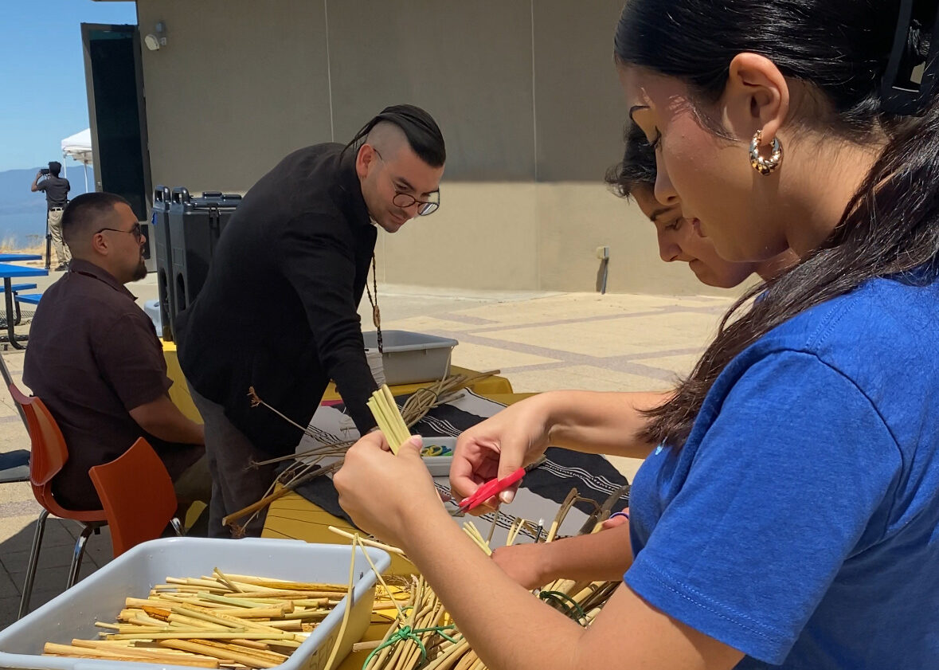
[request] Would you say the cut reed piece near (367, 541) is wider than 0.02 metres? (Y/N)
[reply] N.
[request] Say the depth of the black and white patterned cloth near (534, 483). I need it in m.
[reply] I'd estimate 2.65 metres.
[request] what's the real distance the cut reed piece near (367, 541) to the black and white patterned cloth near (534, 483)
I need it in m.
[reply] Roughly 0.60 metres.
